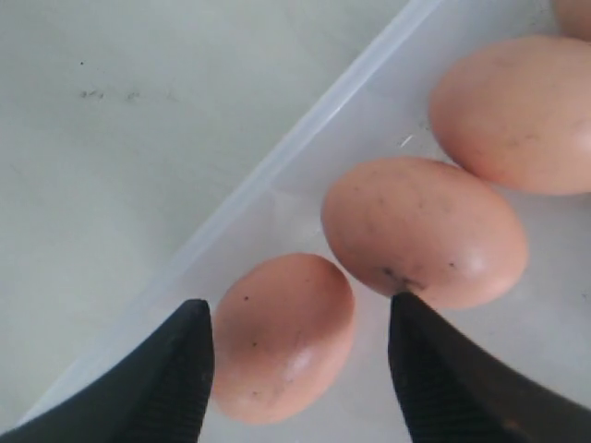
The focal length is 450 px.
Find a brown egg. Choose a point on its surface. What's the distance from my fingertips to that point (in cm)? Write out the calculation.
Where the fingertips would meet: at (300, 331), depth ~ 12.0 cm
Brown egg: at (283, 325), depth ~ 13.0 cm
Forward = object depth - fingertip depth = 13.0 - 12.0 = 1.0 cm
Right of the fingertips ~ -0.4 cm
Down from the fingertips ~ 0.1 cm
Total distance = sqrt(forward**2 + right**2 + down**2) = sqrt(1.0**2 + (-0.4)**2 + 0.1**2) = 1.1 cm
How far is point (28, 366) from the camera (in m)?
0.217
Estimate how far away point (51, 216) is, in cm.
22.2
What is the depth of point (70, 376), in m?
0.207
